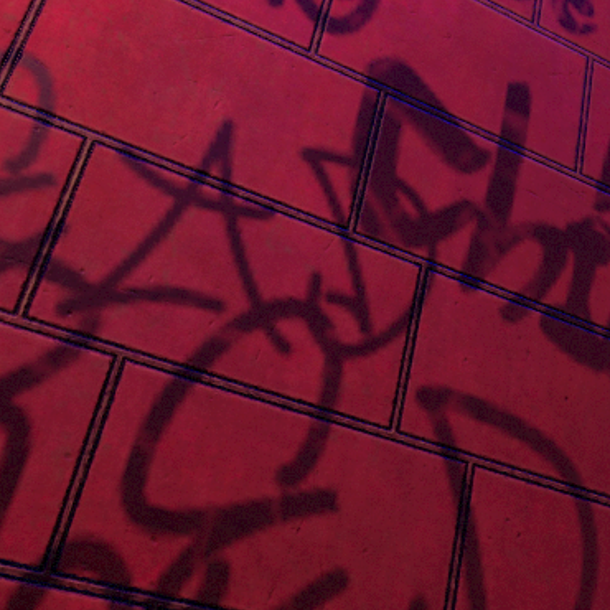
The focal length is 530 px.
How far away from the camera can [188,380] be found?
1.29 meters

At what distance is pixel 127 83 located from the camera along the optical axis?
1.33 m

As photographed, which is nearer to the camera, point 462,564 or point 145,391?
point 145,391

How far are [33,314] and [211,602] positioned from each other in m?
0.78

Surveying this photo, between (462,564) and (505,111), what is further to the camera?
(505,111)

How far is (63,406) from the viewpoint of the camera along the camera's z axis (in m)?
1.17

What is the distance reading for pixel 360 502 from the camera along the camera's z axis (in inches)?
55.8

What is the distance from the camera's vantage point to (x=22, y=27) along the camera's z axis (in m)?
1.24

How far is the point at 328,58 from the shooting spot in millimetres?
1578

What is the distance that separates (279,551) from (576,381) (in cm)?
105

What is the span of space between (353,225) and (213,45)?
65cm

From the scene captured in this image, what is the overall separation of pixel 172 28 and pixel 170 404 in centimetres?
102

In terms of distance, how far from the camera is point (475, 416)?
159 cm

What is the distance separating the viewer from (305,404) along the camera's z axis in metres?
1.40

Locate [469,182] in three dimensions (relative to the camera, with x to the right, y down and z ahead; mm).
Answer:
(502, -391, 1709)

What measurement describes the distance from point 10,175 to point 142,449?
730 millimetres

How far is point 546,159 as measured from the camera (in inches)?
72.7

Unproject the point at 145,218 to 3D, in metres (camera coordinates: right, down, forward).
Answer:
(-0.41, -0.22, 1.30)

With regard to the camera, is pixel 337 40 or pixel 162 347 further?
pixel 337 40

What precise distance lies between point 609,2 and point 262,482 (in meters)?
2.16

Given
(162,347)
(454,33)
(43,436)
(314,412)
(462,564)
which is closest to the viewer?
(43,436)

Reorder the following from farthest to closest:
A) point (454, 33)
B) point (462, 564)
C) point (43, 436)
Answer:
point (454, 33) → point (462, 564) → point (43, 436)

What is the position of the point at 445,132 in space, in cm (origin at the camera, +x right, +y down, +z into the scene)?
(43, -55, 170)
